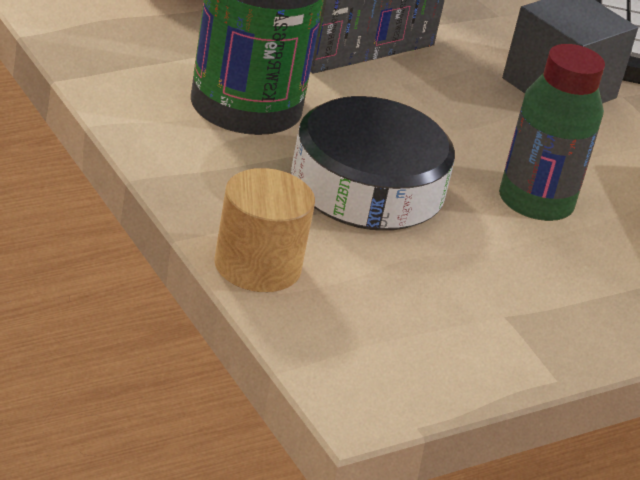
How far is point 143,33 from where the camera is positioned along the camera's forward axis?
1059 millimetres

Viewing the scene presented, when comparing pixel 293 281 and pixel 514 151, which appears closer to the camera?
pixel 293 281

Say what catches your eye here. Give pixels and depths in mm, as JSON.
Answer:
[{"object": "can", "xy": [373, 162], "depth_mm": 922}, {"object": "cube", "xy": [569, 28], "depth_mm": 1043}]

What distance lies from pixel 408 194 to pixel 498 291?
69mm

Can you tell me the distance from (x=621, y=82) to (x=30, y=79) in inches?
14.03

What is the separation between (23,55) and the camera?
1028 millimetres

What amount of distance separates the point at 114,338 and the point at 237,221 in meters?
1.04

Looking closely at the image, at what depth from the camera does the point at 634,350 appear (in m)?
0.89

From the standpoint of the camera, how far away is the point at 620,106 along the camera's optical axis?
108.2cm

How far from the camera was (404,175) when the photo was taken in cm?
91.7

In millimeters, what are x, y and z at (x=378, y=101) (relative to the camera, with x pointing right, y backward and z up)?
(32, -972, 76)

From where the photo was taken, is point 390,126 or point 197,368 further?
point 197,368

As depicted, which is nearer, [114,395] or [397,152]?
[397,152]

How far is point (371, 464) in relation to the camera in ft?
2.62

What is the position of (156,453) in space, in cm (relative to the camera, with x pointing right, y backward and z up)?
(-16.1, -174.4, -21.0)

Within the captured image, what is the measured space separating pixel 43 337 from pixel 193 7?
2.715 ft

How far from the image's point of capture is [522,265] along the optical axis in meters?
0.93

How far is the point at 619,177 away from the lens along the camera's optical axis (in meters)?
1.02
